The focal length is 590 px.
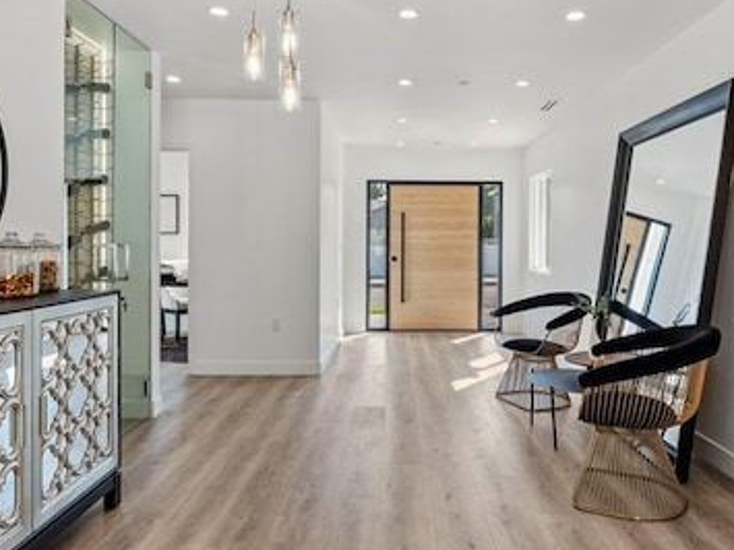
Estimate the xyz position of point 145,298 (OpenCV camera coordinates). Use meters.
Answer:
(-1.51, 0.15, 4.18)

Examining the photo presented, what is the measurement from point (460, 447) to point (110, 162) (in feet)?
9.26

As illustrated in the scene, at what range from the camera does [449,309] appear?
26.6 ft

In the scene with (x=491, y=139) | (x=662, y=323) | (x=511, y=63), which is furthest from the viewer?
(x=491, y=139)

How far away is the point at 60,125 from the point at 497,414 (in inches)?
129

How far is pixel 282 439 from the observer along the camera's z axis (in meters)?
3.77

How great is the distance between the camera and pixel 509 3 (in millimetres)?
3045

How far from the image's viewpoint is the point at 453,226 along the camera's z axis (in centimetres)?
807

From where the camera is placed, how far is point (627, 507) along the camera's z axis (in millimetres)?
2714

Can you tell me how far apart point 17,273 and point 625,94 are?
411 centimetres

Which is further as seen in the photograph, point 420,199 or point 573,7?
point 420,199

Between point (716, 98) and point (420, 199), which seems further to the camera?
point (420, 199)

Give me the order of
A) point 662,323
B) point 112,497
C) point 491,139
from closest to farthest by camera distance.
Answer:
1. point 112,497
2. point 662,323
3. point 491,139

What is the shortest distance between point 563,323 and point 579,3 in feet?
7.85

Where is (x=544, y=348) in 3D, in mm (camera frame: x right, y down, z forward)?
(1375, 554, 4447)

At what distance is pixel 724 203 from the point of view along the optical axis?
2872 millimetres

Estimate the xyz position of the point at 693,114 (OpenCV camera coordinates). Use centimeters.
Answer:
(189, -93, 322)

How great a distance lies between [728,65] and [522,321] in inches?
208

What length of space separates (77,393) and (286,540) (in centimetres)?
105

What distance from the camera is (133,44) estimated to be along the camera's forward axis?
12.9 feet

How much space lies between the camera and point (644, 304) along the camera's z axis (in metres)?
3.73

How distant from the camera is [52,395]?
2.34 metres

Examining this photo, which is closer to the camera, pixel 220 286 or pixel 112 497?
pixel 112 497
